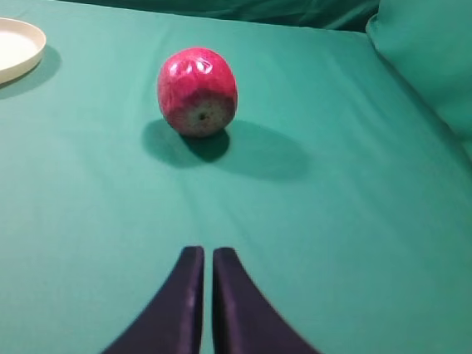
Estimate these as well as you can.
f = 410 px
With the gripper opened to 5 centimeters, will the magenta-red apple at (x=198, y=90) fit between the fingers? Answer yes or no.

no

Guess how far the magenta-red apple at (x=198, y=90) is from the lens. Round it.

36 centimeters

